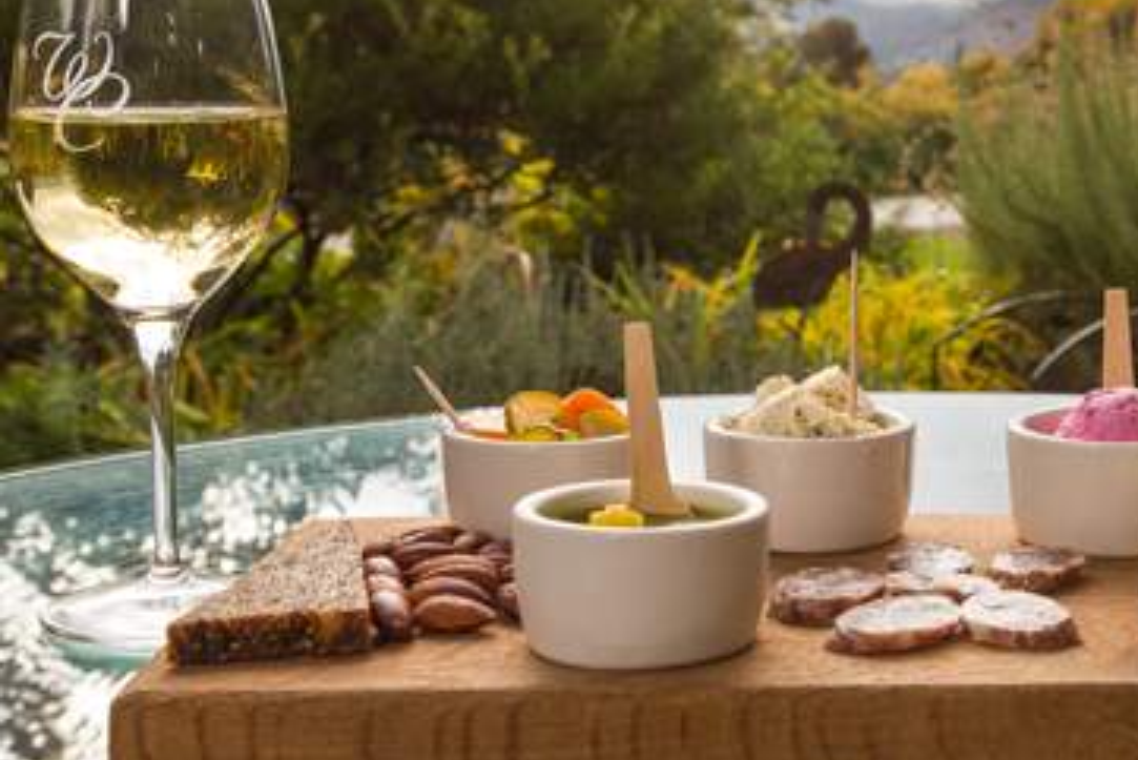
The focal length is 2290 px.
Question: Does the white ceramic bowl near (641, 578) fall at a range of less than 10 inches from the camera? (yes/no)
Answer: No

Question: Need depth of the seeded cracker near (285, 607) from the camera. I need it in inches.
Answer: 24 inches

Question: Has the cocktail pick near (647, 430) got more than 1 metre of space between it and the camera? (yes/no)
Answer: No

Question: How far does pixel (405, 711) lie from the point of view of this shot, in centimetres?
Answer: 57 centimetres

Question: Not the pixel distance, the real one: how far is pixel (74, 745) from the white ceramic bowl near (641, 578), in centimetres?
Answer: 15 centimetres

